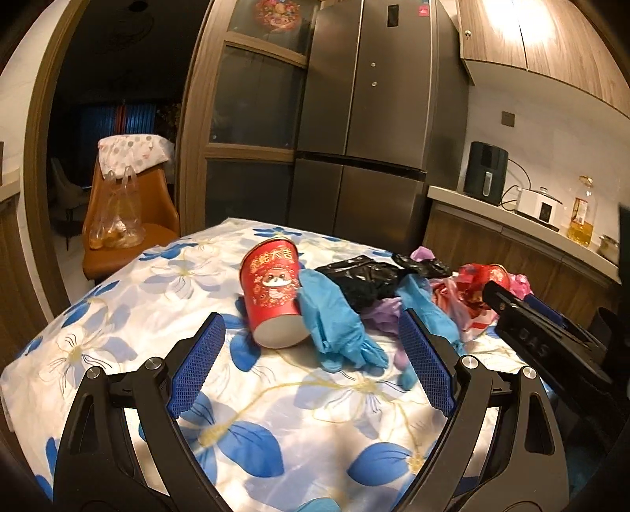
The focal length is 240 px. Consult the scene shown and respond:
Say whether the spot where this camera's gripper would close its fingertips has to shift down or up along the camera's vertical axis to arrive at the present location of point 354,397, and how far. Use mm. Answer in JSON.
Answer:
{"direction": "down", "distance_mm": 82}

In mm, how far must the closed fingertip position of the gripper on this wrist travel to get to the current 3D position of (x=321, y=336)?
62

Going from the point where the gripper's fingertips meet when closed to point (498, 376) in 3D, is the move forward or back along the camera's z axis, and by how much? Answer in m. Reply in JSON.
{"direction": "back", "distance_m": 0.073}

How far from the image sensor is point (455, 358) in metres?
0.071

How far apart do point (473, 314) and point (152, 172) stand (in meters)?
1.252

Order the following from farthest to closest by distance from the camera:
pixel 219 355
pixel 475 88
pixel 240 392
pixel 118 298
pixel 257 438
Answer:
pixel 475 88 → pixel 118 298 → pixel 219 355 → pixel 240 392 → pixel 257 438

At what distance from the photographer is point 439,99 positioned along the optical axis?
71.2 centimetres

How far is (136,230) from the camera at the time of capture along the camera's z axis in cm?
72.9

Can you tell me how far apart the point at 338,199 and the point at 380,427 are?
3.287 ft

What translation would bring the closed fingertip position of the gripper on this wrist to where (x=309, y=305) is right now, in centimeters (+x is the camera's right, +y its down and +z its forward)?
(-0.2, 0.7, 4.8)

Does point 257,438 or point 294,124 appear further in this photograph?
point 294,124

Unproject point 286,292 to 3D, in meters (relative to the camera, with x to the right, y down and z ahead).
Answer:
(-0.021, 0.033, 0.189)

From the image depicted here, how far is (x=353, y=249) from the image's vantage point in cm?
47.6

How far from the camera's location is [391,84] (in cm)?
75.1

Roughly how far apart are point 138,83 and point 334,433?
4658 mm

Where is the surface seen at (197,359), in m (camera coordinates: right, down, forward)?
(-0.045, 0.043, 0.080)

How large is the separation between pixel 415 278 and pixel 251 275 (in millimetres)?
162

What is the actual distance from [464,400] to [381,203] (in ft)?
3.043

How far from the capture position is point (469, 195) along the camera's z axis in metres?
1.020

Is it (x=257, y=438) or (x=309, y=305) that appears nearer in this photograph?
(x=257, y=438)

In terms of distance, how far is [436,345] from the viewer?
0.080 metres

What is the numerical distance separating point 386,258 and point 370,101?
74.7 centimetres

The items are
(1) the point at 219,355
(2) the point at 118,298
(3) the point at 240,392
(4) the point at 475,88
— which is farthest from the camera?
(4) the point at 475,88

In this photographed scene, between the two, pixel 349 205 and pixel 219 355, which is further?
pixel 349 205

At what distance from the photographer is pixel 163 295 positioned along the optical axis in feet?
0.748

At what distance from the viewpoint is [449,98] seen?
0.782 metres

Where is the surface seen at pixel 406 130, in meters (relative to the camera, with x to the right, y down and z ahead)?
(0.351, -0.450, 0.770)
